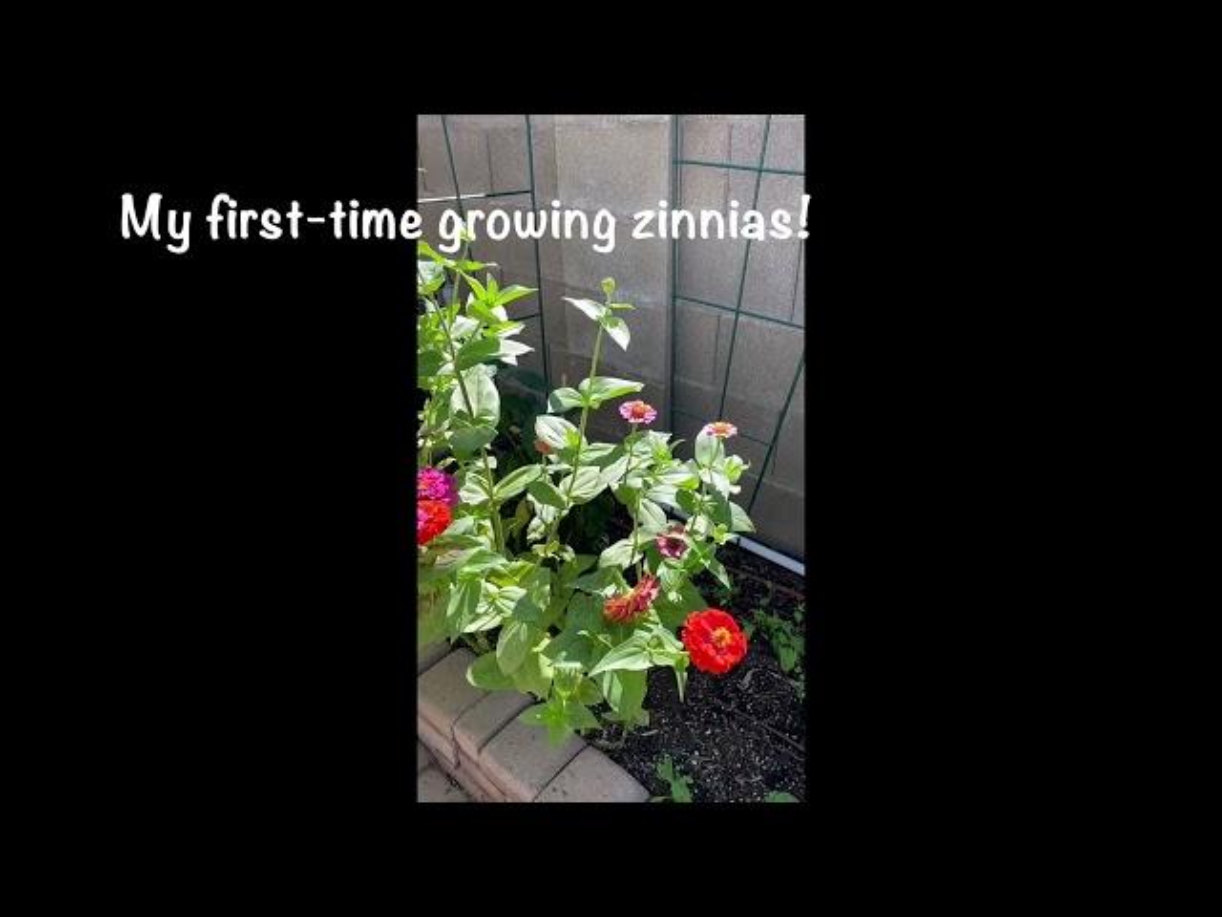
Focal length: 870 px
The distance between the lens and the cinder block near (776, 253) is 1.16 metres.
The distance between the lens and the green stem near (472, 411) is 0.93 metres.
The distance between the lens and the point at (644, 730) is 1.10 metres.
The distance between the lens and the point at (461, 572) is 0.90 metres.
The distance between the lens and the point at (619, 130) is 1.17 metres.
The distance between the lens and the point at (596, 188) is 1.23 metres.
